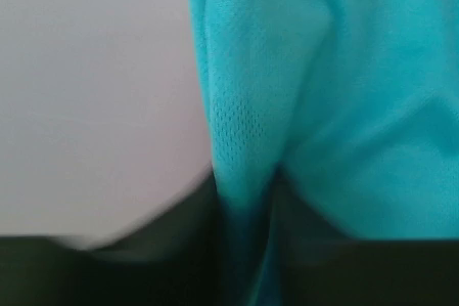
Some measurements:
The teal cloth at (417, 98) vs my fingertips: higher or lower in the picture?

higher

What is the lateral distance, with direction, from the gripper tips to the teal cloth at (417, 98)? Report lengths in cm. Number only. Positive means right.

+7.2

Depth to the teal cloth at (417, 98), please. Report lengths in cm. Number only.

17.0

